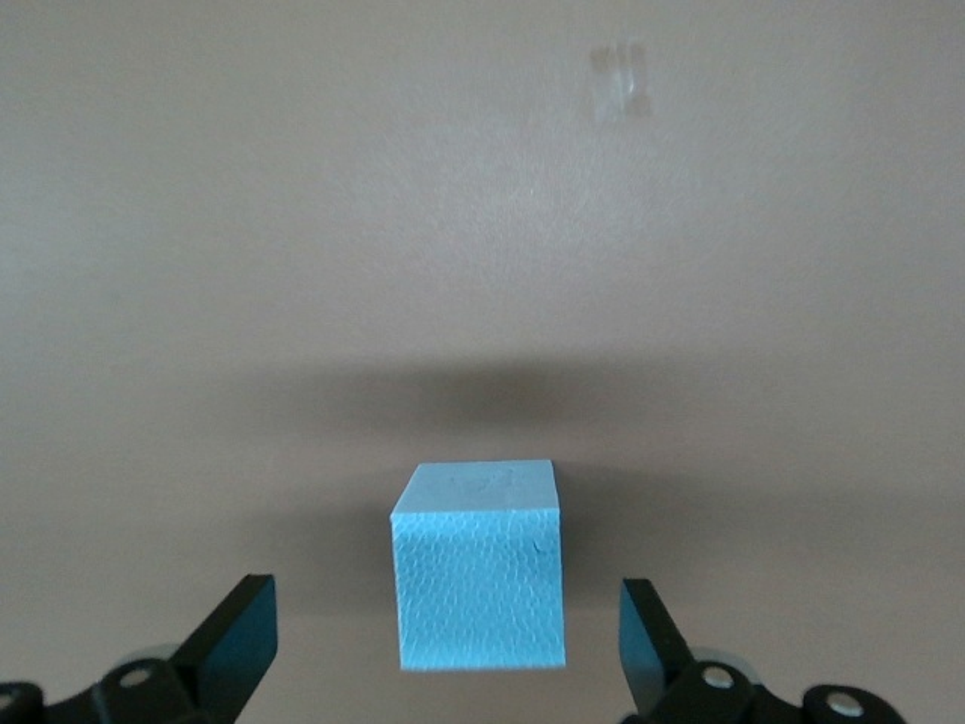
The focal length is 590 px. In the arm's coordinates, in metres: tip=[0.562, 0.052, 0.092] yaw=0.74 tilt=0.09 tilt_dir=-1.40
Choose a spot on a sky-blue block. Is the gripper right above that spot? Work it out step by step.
Sky-blue block: pixel (474, 524)
Where the gripper would land: (463, 529)
Error right in the picture ≈ 0.003 m
Error up in the picture ≈ 0.001 m
Picture right, in the arm's axes = (cos(yaw), sin(yaw)) = (cos(0.74), sin(0.74)) = (0.738, 0.674)
Picture up, in the arm's axes = (-sin(yaw), cos(yaw)) = (-0.674, 0.738)
Move = error right * picture right + error up * picture up = 0.003 * (0.738, 0.674) + 0.001 * (-0.674, 0.738) = (0.002, 0.003) m
Target = tip + move = (0.562, 0.052) + (0.002, 0.003) = (0.564, 0.055) m
Distance to move = sqrt(0.002^2 + 0.003^2) = 0.004 m
Lined up (within 0.02 m)? 0.004 < 0.02, so yes
